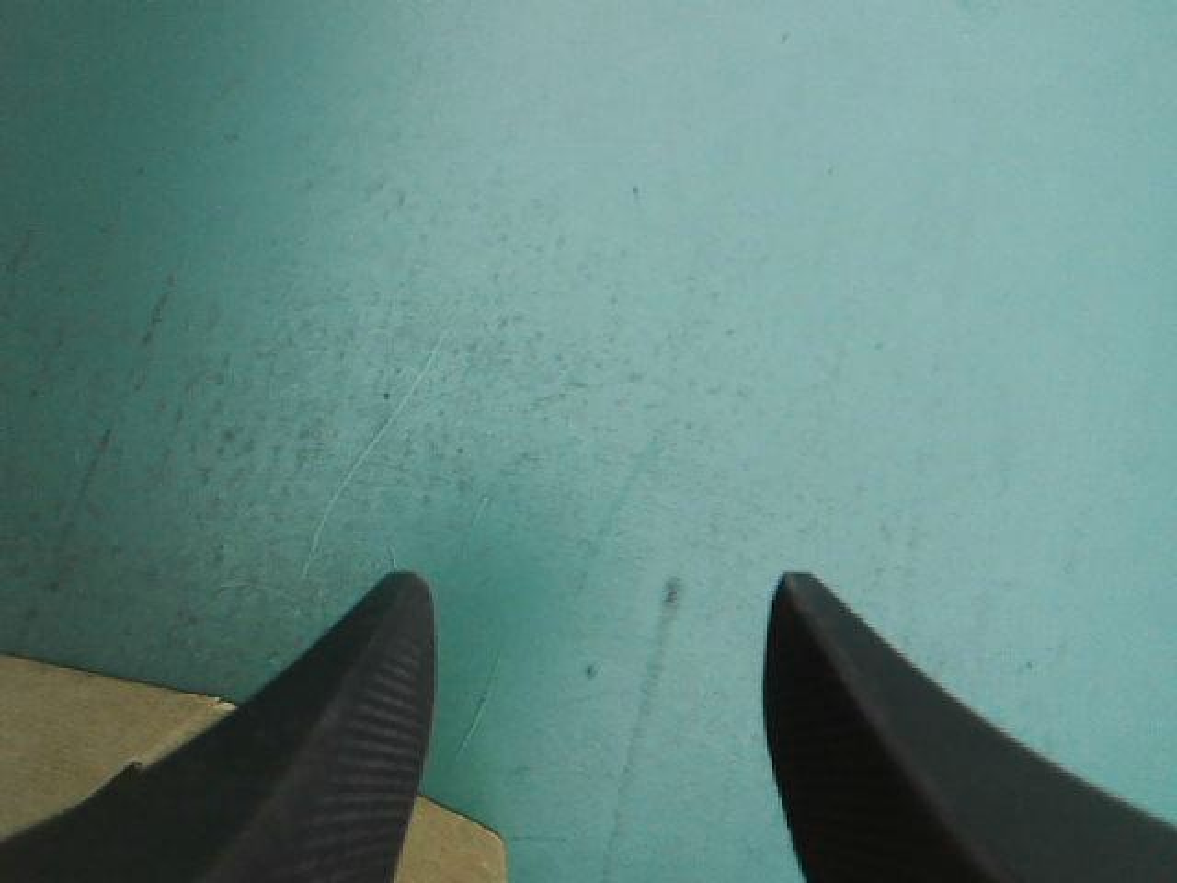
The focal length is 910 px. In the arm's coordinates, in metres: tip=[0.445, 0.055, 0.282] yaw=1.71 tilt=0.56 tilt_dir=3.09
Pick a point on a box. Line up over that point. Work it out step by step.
Box: at (113, 736)
Spot straight below the gripper: (518, 593)
Gap right in the image: about -0.122 m
Gap up in the image: about -0.044 m
Image right, in the arm's axes = (cos(yaw), sin(yaw)) = (cos(1.71), sin(1.71)) = (-0.139, 0.990)
Image up, in the arm's axes = (-sin(yaw), cos(yaw)) = (-0.990, -0.139)
Move = gap right * image right + gap up * image up = -0.122 * (-0.139, 0.990) + (-0.044) * (-0.990, -0.139) = (0.061, -0.115) m
Target = tip + move = (0.445, 0.055) + (0.061, -0.115) = (0.506, -0.060) m
Distance to move = sqrt(0.061^2 + (-0.115)^2) = 0.130 m
Lined up before moving (within 0.02 m)? 0.130 >= 0.02, so no
